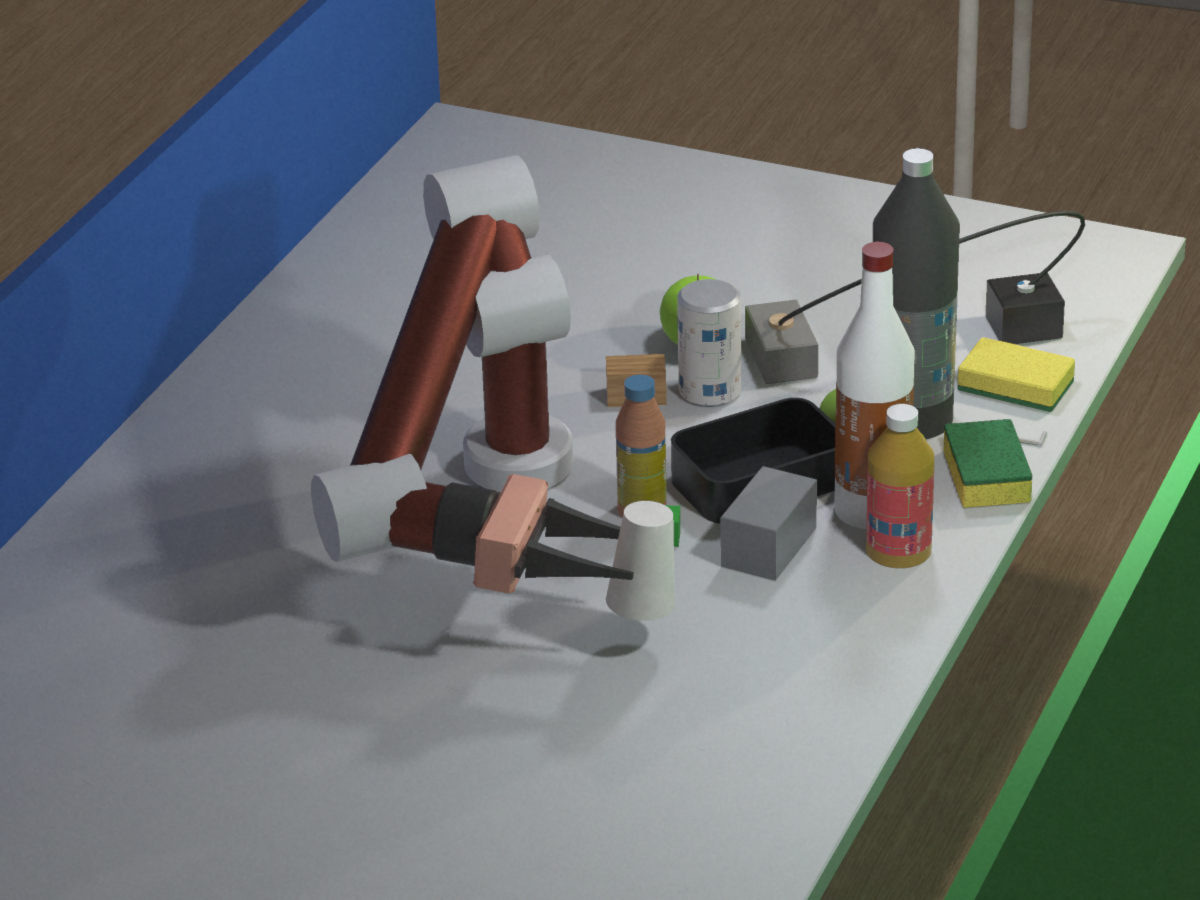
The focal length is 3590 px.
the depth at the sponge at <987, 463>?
3.62 m
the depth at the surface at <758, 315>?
3.85 m
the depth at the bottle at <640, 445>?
3.55 m
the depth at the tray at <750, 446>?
3.70 m
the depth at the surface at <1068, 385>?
3.79 m
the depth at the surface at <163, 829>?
3.22 m
